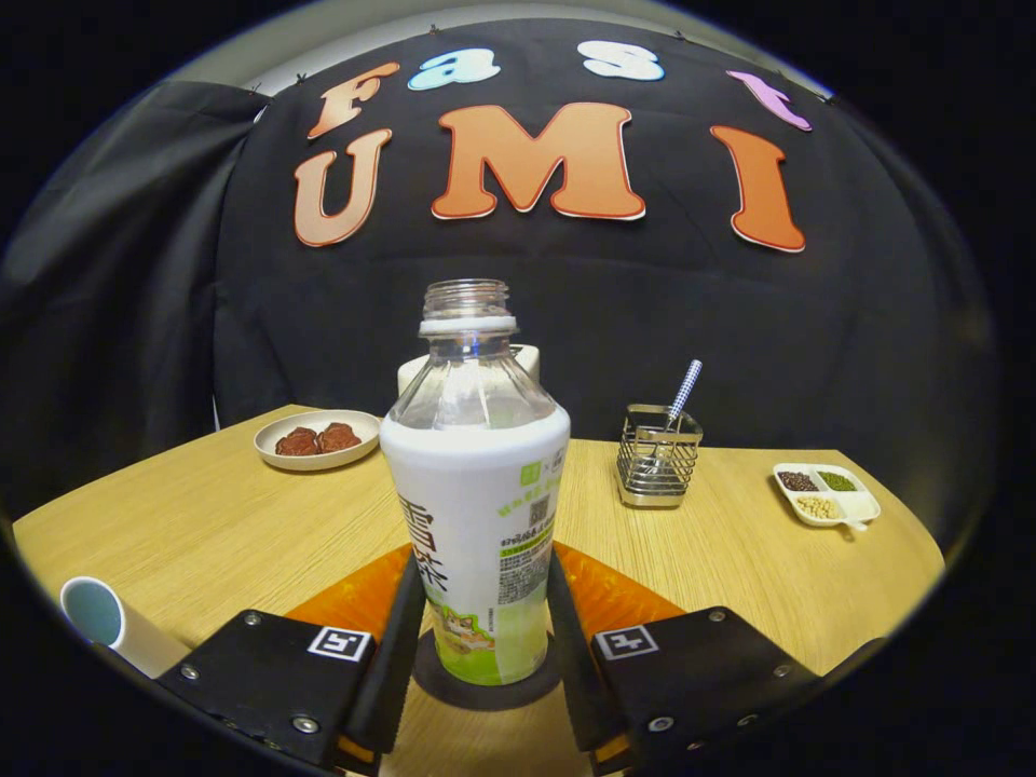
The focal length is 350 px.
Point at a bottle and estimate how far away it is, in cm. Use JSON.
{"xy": [475, 424], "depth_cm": 8.6}
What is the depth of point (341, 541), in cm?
23.6
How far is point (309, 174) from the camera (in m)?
0.524
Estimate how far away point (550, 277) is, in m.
0.451
